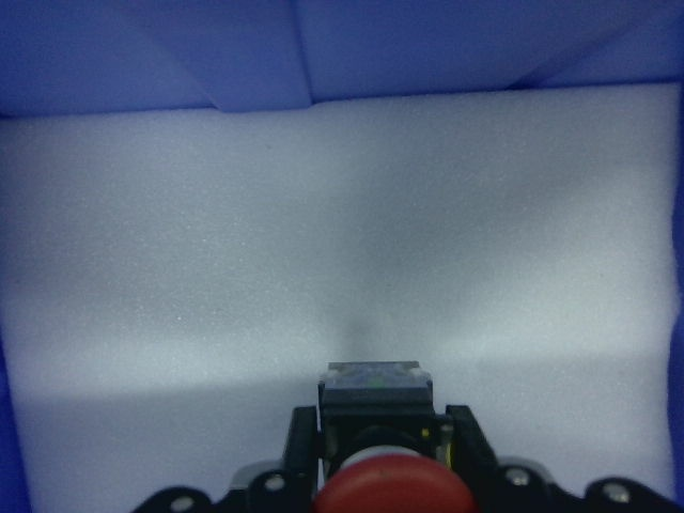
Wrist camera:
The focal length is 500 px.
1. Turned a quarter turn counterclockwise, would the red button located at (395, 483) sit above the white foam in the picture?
yes
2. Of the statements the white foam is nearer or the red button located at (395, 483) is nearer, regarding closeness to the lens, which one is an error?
the white foam is nearer
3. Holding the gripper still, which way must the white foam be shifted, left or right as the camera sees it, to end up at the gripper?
right
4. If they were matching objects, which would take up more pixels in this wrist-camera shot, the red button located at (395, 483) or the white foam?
the red button
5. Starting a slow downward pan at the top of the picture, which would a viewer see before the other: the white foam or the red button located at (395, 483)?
the white foam
